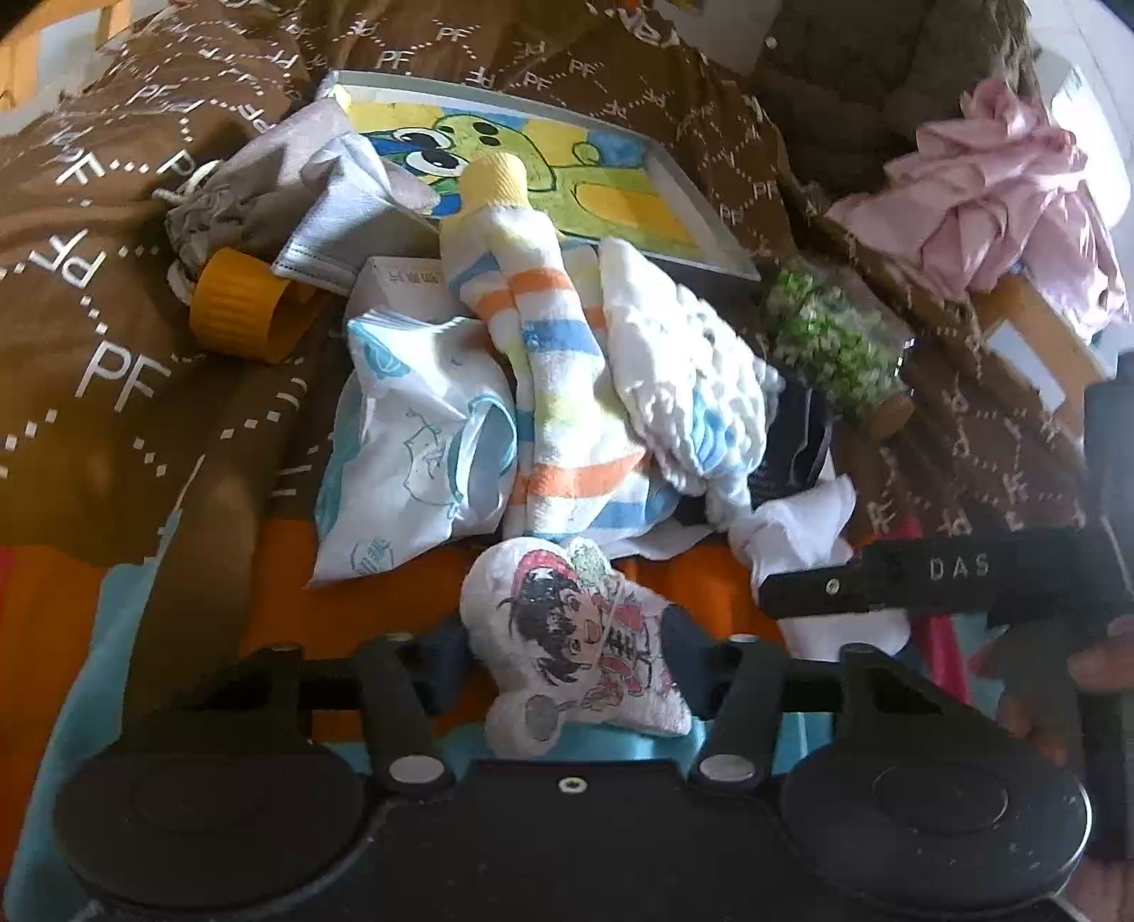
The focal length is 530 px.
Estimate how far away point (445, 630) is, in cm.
11.9
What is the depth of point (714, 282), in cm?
37.7
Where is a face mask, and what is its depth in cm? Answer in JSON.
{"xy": [333, 205], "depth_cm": 15.7}
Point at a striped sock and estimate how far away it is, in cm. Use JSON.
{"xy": [545, 398], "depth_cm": 16.0}
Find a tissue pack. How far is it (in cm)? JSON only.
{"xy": [418, 454], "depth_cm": 14.0}
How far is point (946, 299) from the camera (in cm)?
48.1
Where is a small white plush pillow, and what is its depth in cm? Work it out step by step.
Position in the image: (573, 638)
Endpoints: (553, 540), (586, 724)
Size in pixels = sqrt((586 - 553)**2 + (724 - 540)**2) = 187 px
Real size ~ 5.6 cm
Distance = focal length * real size / size in pixels = 530 * 5.6 / 187 = 15.9 cm
